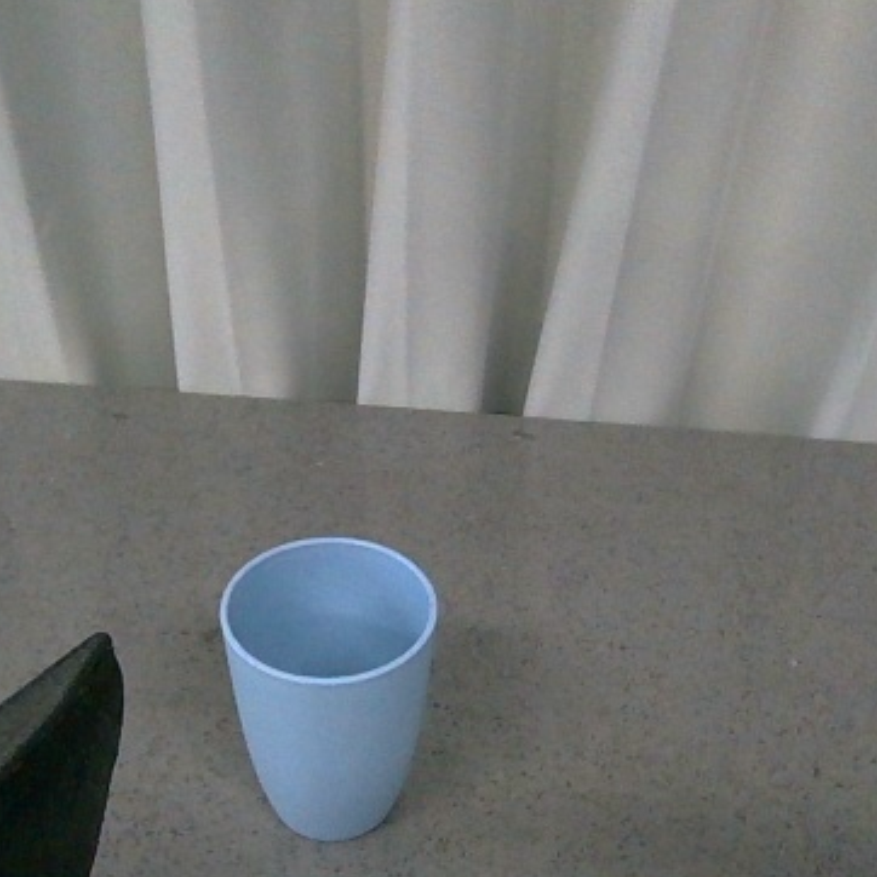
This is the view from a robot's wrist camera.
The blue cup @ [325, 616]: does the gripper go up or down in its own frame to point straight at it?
Move the gripper down.
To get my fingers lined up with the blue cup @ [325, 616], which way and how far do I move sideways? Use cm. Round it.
Something like 5 cm to the left.
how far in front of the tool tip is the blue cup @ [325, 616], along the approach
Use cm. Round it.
Around 24 cm forward.
